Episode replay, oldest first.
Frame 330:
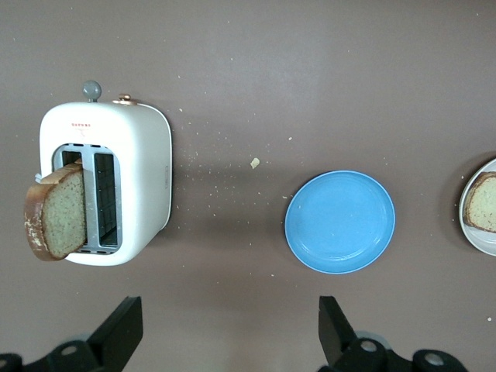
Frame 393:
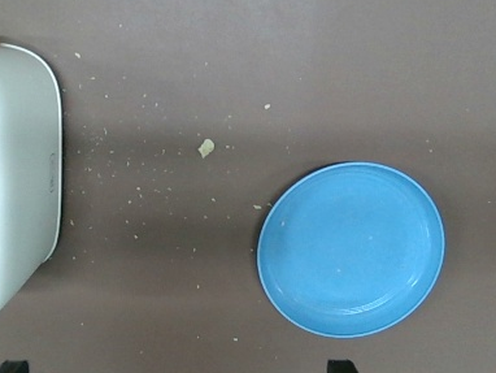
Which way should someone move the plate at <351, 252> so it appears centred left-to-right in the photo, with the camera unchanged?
left

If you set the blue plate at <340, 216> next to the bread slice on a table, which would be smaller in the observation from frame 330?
the bread slice

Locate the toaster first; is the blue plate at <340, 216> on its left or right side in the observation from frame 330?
right

